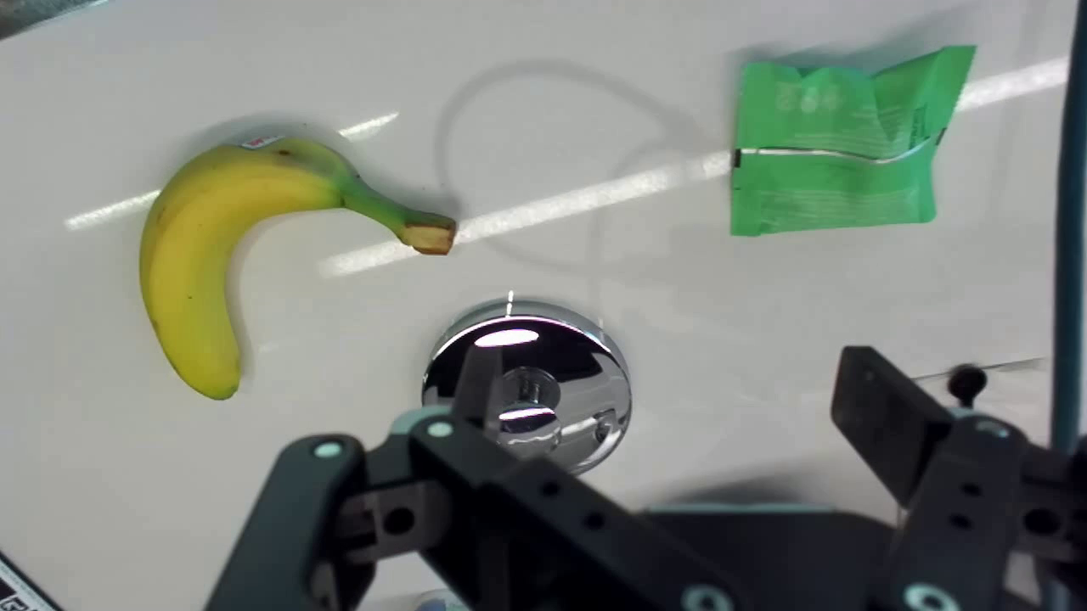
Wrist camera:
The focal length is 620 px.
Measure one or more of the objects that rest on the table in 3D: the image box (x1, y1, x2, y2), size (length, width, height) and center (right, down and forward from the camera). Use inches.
green snack packet: [731, 46, 975, 236], [3.8, 3.2, 1.1], [5.6, -3.0, 11.8] in
yellow banana: [139, 137, 456, 399], [7.0, 4.1, 1.4], [-5.8, -1.2, 13.1] in

